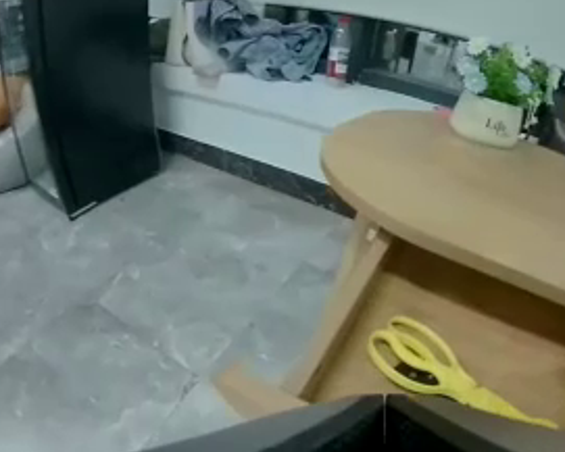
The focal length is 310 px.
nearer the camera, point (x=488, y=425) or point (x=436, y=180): point (x=488, y=425)
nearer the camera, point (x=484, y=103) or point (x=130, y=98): point (x=484, y=103)
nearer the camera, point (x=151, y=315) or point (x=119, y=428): point (x=119, y=428)
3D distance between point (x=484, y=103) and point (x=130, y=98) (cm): 108.9
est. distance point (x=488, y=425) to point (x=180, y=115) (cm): 142.7
